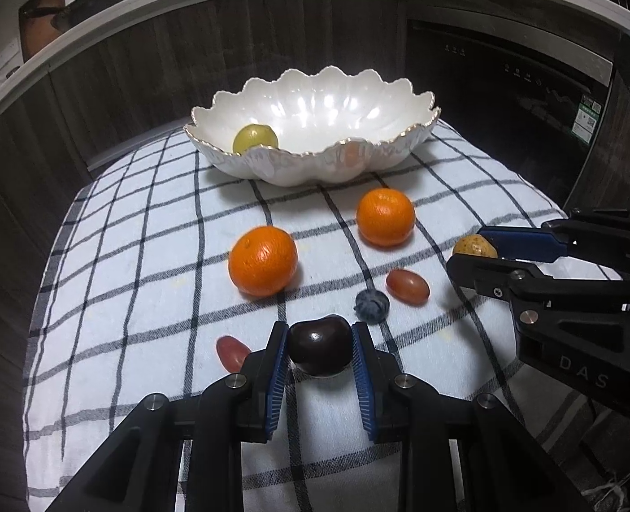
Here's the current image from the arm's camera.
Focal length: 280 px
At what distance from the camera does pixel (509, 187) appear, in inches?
Roughly 9.4 inches.
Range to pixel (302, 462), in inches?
About 4.3 inches from the camera.
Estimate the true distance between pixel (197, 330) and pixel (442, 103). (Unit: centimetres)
The distance is about 76.3 centimetres.
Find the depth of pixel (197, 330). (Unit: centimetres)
Close to 16.7 centimetres.
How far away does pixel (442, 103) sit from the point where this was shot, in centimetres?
Close to 60.4 centimetres.
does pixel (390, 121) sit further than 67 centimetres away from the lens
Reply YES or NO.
NO
